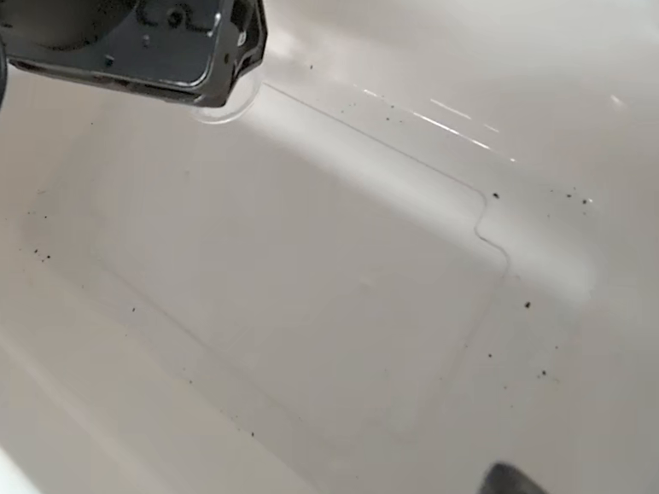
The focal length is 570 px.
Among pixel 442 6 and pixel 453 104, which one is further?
pixel 453 104

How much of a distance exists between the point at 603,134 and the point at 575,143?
0.056ft

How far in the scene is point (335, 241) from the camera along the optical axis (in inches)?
12.32

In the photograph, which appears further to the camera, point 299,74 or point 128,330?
point 299,74

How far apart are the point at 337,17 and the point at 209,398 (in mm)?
193

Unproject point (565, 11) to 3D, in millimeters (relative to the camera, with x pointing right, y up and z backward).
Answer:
(81, 80, -226)

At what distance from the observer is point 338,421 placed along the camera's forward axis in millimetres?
292

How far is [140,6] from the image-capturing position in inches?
5.67

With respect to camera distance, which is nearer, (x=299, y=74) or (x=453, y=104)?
(x=453, y=104)

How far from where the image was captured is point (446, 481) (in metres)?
0.285

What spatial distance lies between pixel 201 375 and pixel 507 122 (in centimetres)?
19.0

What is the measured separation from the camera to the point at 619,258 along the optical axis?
0.998 ft

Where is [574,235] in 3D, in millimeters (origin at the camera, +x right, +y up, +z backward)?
(108, 8, -308)

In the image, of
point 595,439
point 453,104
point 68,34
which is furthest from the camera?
point 453,104

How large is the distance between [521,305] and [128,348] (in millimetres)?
192

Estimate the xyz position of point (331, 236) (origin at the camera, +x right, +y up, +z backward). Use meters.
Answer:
(-0.002, 0.006, -0.314)

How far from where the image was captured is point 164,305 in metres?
0.308

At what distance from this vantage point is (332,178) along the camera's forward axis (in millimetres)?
322

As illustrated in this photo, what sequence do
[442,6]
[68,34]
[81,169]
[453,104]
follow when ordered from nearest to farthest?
[68,34] < [442,6] < [453,104] < [81,169]

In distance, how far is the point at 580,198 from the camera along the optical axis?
313mm

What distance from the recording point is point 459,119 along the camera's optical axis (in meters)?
0.318

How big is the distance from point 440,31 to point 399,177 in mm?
78

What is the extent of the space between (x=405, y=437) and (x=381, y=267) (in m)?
0.072
